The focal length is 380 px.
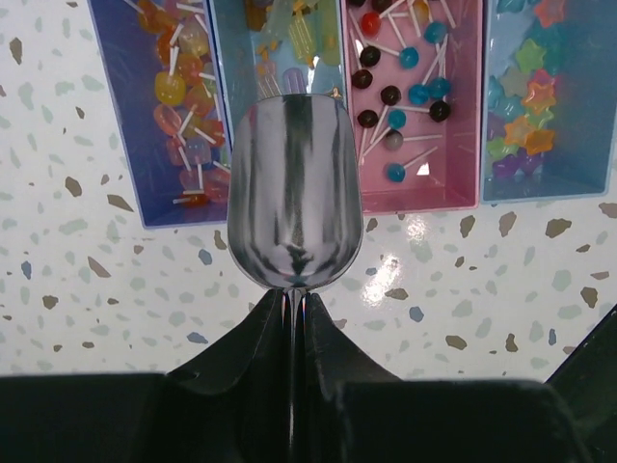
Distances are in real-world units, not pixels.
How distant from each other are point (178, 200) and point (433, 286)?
22.3cm

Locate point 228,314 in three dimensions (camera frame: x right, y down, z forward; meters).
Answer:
(-0.083, 0.076, 0.358)

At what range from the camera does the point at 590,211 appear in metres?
0.288

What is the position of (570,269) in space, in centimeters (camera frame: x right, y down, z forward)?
(20.9, 2.9, 30.4)

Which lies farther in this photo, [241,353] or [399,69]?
[399,69]

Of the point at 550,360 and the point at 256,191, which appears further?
the point at 550,360

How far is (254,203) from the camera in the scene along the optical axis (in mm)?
145

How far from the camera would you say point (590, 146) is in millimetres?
227

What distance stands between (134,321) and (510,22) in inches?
16.06

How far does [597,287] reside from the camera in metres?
0.306

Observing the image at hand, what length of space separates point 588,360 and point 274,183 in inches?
13.22

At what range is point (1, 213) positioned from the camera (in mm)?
356

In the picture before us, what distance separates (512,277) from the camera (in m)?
0.312

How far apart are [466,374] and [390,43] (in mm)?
290

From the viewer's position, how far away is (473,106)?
21.3 centimetres

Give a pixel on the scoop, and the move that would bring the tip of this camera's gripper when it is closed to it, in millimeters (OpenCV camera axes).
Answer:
(294,193), offset (1, -40, -7)

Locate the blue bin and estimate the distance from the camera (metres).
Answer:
(280, 39), 0.271 metres

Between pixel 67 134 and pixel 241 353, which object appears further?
pixel 67 134

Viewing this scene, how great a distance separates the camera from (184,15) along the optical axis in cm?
26.2
